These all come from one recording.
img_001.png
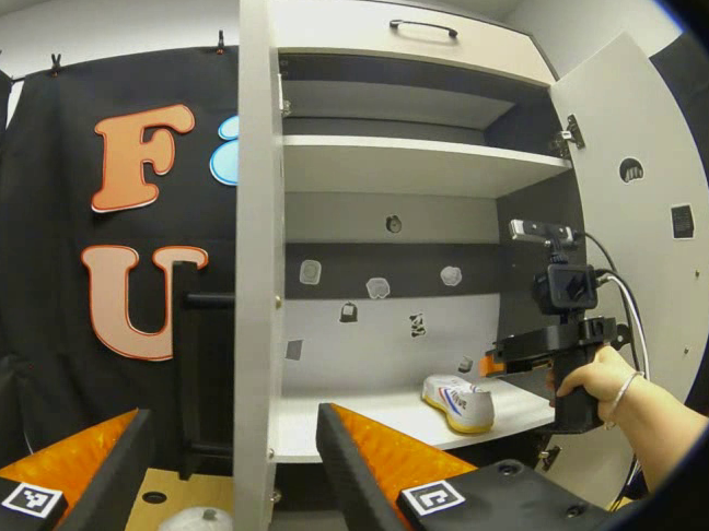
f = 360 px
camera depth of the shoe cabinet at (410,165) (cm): 50
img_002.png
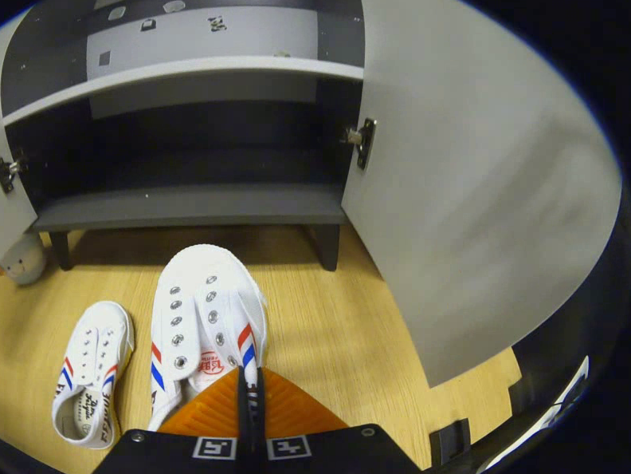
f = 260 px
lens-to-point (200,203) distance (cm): 28
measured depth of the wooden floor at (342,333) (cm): 30
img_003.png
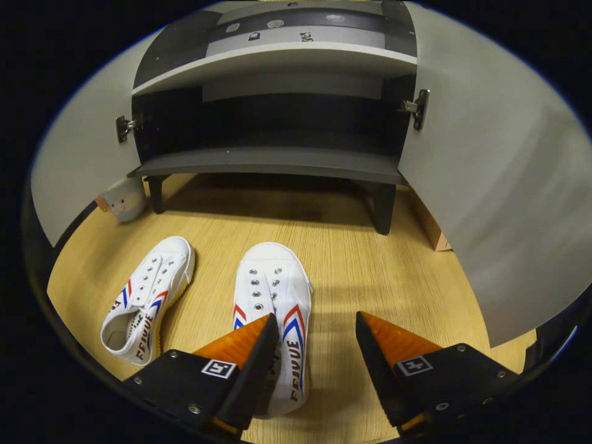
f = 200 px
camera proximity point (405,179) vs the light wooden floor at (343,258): point (405,179)
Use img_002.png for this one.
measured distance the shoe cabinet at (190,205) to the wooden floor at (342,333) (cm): 26
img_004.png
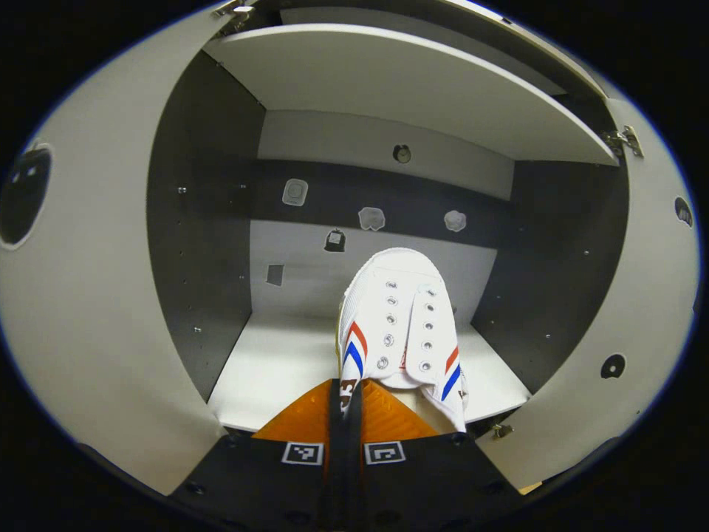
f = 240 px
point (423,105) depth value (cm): 20
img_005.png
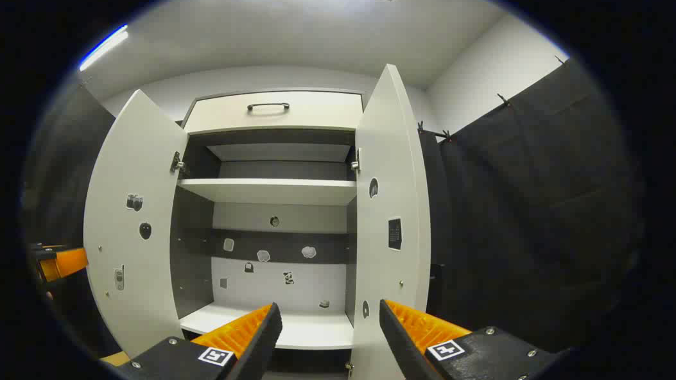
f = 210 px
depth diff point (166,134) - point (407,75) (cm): -176
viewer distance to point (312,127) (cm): 57
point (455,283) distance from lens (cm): 86
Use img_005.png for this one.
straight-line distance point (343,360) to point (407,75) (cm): 301
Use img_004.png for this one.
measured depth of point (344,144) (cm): 28
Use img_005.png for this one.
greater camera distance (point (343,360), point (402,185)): point (343,360)
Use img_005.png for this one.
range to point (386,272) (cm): 27
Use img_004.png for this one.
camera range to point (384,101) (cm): 20
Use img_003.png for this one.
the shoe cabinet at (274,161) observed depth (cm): 24
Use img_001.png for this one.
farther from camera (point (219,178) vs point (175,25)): point (175,25)
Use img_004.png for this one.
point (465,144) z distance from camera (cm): 29
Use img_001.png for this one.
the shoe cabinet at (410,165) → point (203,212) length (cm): 46
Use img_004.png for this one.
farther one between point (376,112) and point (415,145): point (415,145)
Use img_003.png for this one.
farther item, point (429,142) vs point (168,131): point (168,131)
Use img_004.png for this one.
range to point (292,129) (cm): 26
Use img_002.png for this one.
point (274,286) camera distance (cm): 35
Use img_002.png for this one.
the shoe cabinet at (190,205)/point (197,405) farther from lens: shoe cabinet at (190,205)
